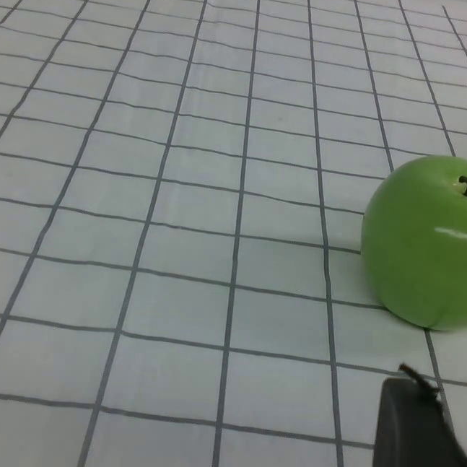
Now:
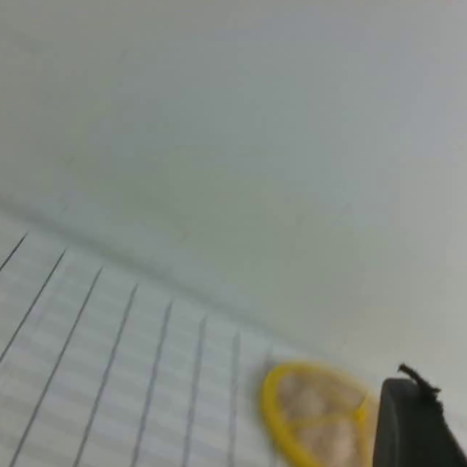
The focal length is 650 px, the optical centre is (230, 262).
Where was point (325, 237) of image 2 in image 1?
out of view
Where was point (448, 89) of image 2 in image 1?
out of view
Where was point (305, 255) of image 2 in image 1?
out of view
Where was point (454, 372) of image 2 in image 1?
out of view
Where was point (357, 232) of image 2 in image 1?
out of view
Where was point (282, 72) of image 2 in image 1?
out of view
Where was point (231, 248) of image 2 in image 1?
out of view
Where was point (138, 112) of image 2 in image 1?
out of view
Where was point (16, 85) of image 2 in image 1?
out of view
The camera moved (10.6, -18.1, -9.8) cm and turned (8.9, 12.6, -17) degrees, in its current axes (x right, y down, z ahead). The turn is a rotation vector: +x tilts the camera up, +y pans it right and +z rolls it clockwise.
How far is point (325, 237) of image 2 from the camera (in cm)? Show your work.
In image 1: out of view, so can't triangulate
Estimated depth ≈ 79.6 cm
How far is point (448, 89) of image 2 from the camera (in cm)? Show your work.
In image 1: out of view, so can't triangulate
Estimated depth ≈ 68.6 cm
